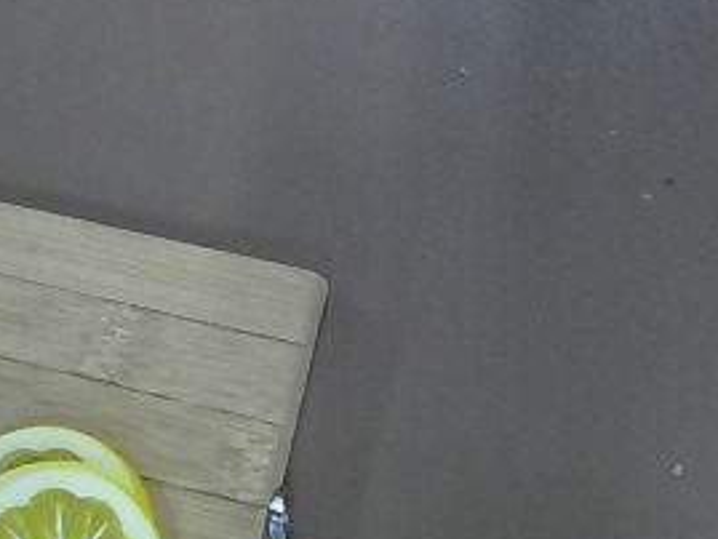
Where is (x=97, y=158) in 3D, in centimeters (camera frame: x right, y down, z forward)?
(-7.7, -3.3, 36.9)

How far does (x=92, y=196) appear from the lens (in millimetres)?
368

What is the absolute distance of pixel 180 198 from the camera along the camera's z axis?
364mm

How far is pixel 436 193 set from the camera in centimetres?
35.3

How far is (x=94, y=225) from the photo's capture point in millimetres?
350

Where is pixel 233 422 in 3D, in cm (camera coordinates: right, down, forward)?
(-3.4, 4.2, 33.5)

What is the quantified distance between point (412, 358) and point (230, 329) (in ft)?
0.169

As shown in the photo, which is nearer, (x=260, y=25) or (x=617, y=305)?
(x=617, y=305)

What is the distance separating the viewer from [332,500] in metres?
0.345

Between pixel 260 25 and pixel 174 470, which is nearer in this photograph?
pixel 174 470

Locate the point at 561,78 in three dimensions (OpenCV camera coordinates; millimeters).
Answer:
(58, -55, 352)

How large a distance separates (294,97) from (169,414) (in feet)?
0.325

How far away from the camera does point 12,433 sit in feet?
1.103

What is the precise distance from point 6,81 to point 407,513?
176 millimetres

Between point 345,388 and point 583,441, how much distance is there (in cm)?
6.8

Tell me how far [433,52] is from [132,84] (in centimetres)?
9.0

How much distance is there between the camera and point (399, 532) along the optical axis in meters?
0.342

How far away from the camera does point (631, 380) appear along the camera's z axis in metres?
0.338

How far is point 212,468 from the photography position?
33.4 cm

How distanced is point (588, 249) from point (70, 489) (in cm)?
15.4
